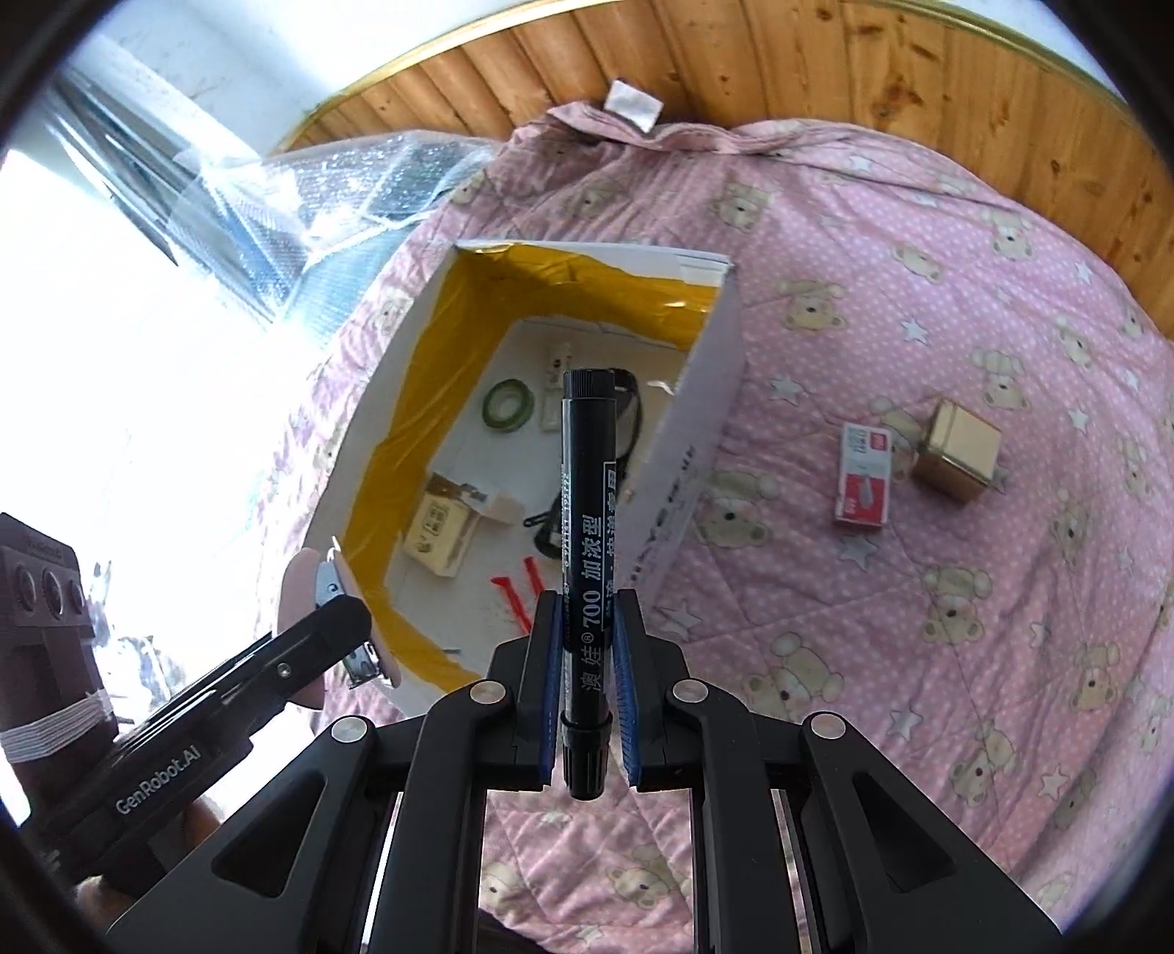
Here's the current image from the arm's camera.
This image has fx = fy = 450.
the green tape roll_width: 4.9 cm
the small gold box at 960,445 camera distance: 21.0 cm
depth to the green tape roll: 39.2 cm
